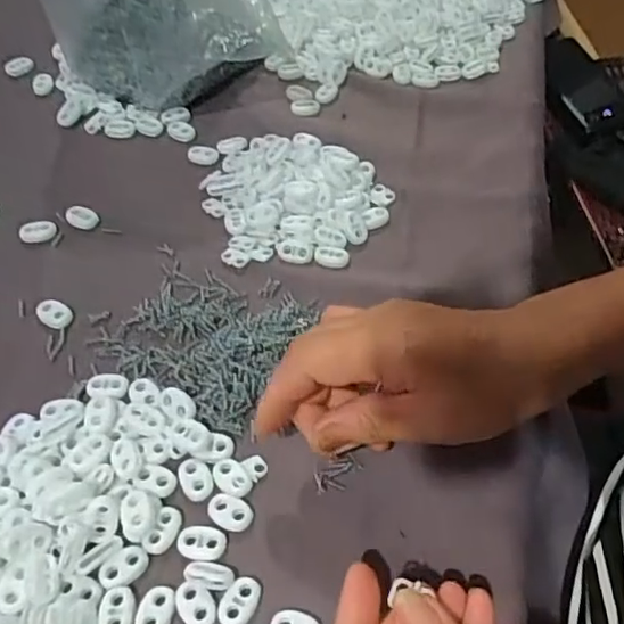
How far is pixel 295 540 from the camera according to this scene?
0.318 meters

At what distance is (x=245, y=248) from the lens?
0.429 metres

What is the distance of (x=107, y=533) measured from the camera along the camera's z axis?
31.7 cm

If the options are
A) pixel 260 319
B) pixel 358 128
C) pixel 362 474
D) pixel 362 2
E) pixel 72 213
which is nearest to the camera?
pixel 362 474

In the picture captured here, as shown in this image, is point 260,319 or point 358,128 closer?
point 260,319

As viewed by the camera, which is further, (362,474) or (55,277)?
(55,277)

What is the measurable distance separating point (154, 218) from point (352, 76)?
0.687ft

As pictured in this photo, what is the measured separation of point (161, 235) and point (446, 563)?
0.266 meters

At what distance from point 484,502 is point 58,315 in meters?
0.262

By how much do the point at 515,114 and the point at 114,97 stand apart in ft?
1.008

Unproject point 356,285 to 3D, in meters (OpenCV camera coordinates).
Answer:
(0.028, -0.016, 0.409)

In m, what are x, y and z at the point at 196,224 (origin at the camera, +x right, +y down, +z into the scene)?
(-0.075, -0.057, 0.445)

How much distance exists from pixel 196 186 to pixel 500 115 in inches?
9.49

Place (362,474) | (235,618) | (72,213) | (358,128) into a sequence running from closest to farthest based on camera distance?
(235,618), (362,474), (72,213), (358,128)

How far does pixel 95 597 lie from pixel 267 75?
404 mm

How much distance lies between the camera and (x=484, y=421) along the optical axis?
11.49 inches

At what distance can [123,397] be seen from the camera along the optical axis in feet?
1.203

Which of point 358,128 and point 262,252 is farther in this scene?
point 358,128

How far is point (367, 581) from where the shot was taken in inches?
10.57

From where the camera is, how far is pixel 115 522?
12.59 inches

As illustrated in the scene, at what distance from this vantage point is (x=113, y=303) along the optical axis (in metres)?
0.408

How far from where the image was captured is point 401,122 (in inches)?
19.74

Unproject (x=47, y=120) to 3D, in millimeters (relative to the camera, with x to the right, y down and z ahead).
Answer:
(-203, -147, 529)
